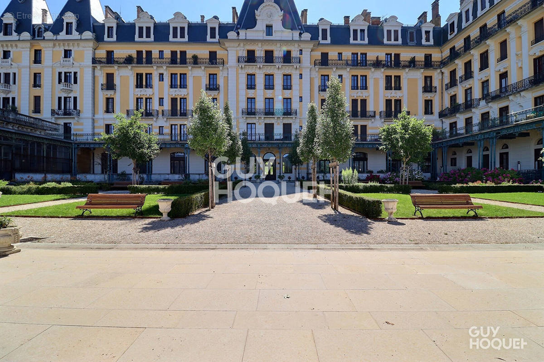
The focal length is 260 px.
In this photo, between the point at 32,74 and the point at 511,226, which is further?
the point at 32,74

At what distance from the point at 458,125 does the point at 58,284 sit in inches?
1642

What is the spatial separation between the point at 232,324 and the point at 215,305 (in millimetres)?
555

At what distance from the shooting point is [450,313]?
3506mm

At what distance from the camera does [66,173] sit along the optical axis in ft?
104

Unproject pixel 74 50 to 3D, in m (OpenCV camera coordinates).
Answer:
(-27.17, -17.91, 36.03)

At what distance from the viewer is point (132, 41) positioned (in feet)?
121

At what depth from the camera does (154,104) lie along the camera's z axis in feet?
121

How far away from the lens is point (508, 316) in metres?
3.42

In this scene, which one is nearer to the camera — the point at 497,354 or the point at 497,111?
the point at 497,354

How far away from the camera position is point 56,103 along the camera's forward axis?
35.8 metres

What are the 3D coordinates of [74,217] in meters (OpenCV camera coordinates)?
(-8.05, 1.48, 10.68)

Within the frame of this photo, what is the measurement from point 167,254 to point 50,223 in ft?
21.8

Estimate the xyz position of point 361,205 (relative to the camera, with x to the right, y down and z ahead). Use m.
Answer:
(3.93, 1.05, 11.43)

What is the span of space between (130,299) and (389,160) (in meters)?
34.3

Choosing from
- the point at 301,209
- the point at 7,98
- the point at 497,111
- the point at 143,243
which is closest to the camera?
the point at 143,243

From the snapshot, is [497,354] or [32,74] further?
[32,74]

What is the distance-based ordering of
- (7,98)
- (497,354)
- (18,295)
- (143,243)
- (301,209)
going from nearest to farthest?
(497,354) → (18,295) → (143,243) → (301,209) → (7,98)

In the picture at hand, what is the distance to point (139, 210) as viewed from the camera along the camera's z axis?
444 inches

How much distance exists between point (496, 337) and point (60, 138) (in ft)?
127

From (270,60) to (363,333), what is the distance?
38195mm

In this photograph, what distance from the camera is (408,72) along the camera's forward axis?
38.1 m

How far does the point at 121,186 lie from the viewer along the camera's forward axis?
78.1 ft
